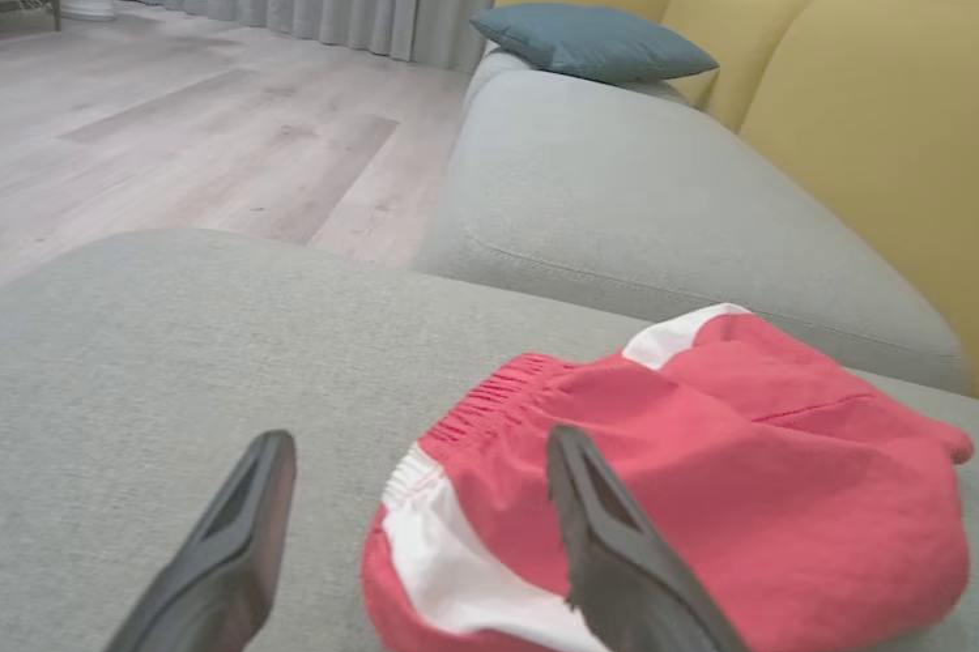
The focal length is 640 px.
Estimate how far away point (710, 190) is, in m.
0.78
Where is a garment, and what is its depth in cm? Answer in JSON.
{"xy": [786, 471], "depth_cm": 18.8}
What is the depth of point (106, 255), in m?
0.40
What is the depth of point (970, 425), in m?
0.38
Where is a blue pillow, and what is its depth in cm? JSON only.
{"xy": [594, 42], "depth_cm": 149.5}
